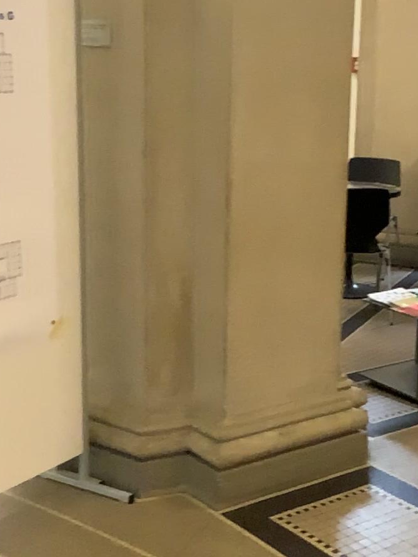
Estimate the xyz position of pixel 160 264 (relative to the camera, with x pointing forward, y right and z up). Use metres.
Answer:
(3.51, -0.17, 0.05)

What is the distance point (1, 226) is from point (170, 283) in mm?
672

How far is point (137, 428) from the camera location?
11.9ft

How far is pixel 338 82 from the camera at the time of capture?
3.49 metres

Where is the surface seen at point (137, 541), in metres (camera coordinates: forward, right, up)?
(3.21, -0.23, -0.84)

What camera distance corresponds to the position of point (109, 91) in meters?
3.45

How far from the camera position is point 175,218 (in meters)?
3.48

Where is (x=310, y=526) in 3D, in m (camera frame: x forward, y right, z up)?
(3.32, 0.34, -0.83)

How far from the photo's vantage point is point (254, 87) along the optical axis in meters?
3.33

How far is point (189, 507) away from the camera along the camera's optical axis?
3.44 metres

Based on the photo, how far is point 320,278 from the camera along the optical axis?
365 centimetres

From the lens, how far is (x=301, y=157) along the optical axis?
3.49m

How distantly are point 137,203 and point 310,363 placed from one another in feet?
2.89

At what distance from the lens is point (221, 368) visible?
11.5 feet
